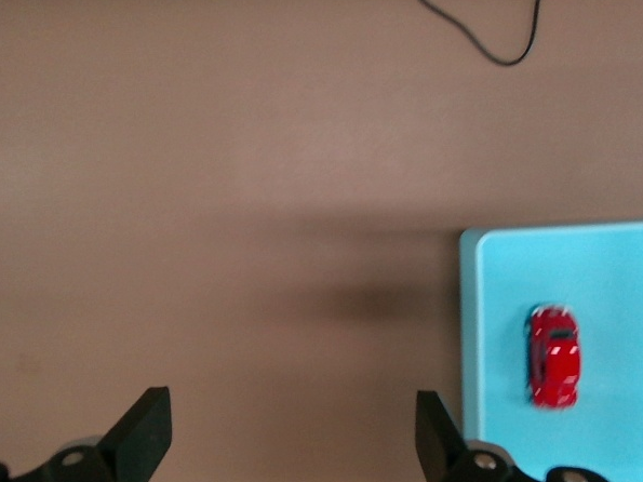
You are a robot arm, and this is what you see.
lens-to-point 2,30 distance:
17.9 inches.
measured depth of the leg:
Not found.
sensor-to-blue box distance:
16.8 inches.
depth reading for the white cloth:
Not in the image.
depth to point 157,44:
17.3 inches.
